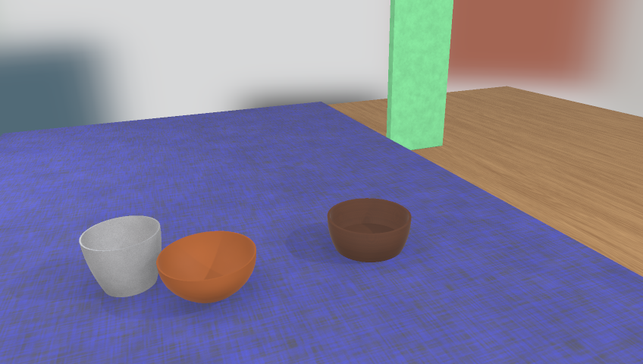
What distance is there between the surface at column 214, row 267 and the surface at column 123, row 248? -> 102 mm.
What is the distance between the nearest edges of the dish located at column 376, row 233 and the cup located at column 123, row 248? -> 191 mm.
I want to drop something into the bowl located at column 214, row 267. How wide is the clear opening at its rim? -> 97 mm.
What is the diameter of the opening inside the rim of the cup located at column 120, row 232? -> 77 mm.
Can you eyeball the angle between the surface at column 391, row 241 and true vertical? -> 6°.
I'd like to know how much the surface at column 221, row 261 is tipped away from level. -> 48°.
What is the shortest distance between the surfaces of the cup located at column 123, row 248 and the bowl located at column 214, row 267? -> 9 mm.
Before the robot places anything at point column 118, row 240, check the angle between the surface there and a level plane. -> 80°.
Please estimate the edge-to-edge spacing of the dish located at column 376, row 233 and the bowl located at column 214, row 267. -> 99 mm.
